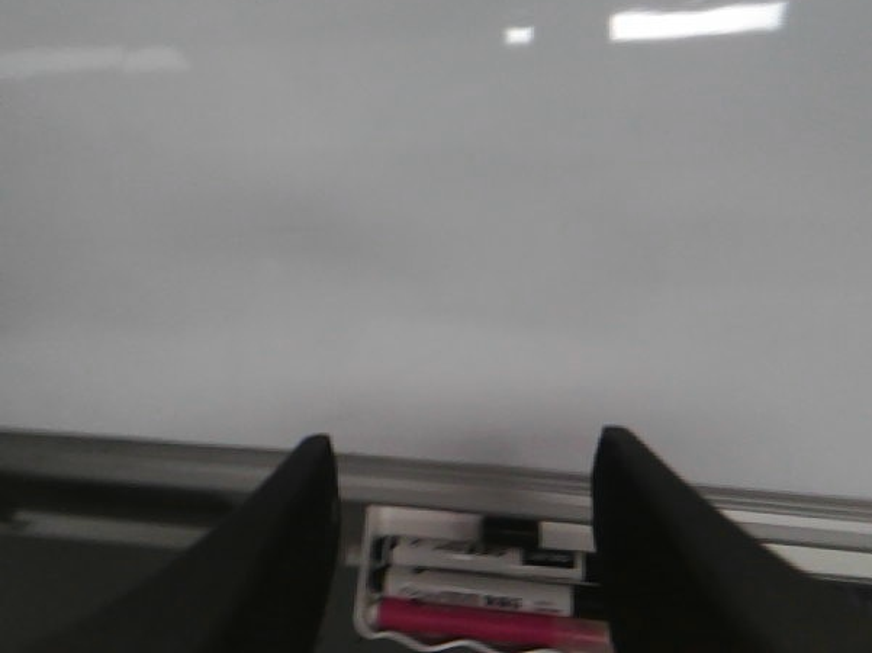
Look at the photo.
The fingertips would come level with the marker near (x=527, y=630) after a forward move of 191 mm.
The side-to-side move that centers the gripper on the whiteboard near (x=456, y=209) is 3 mm left.
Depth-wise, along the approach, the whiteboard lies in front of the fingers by 111 mm.
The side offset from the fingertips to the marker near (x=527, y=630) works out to 32 mm right.
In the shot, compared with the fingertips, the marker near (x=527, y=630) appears lower.
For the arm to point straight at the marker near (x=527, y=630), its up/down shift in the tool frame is 230 mm down.
